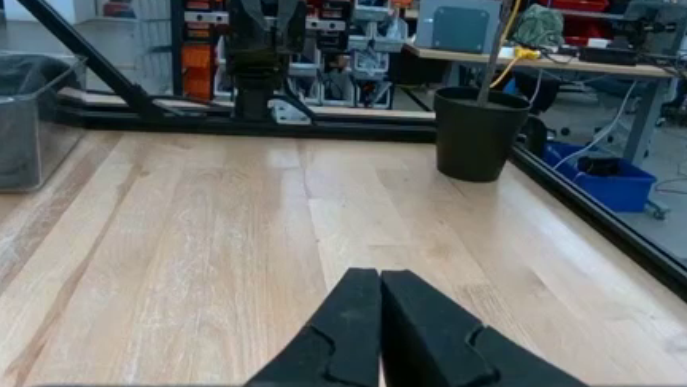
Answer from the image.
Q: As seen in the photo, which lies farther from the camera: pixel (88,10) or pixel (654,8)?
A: pixel (88,10)
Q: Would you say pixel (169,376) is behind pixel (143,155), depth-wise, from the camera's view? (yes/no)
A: no
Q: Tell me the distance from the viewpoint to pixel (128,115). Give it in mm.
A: 708
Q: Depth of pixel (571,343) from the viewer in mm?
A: 373
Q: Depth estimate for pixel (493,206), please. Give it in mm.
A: 589
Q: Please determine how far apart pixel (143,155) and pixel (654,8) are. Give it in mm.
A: 3549
